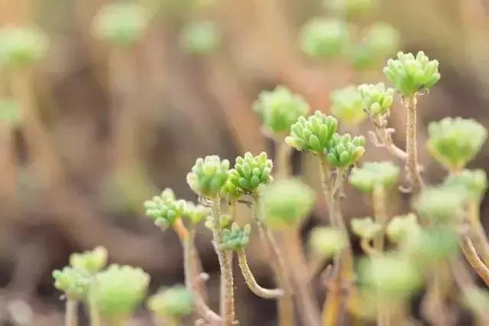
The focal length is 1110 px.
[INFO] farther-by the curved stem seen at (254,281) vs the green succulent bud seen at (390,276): 1.4 inches
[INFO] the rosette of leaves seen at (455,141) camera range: 8.7 inches
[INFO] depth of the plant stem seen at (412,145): 9.2 inches
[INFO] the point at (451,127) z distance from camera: 8.9 inches
